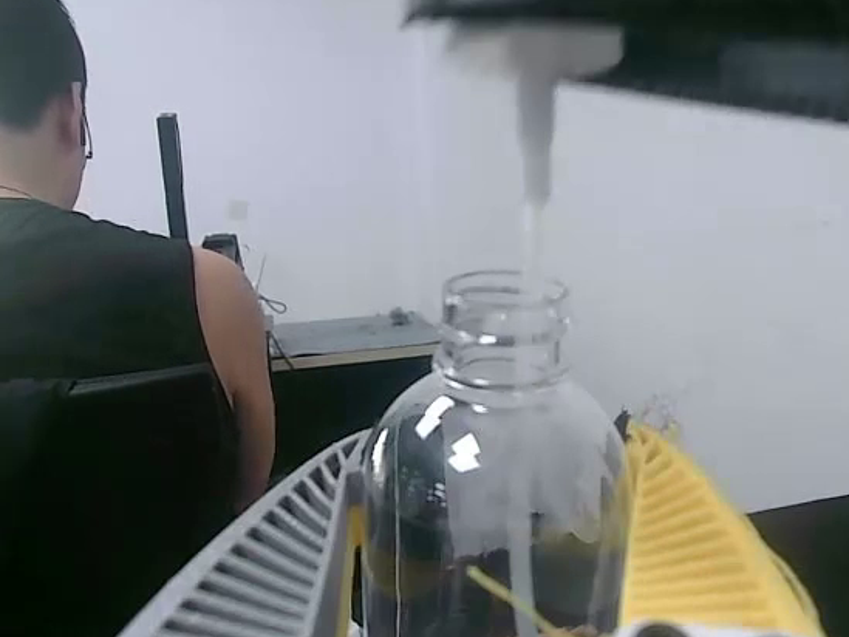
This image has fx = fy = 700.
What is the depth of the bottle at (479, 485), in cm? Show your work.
Actual span ≈ 4.2 cm
Edges: (365, 485), (627, 485)
Span in pixels = 627 − 365 = 262 px
Distance = focal length × actual span ÷ span in pixels = 700 × 4.2 ÷ 262 = 11.2 cm
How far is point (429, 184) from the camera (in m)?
1.812
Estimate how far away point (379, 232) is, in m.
1.795
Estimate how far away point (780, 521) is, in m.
0.556
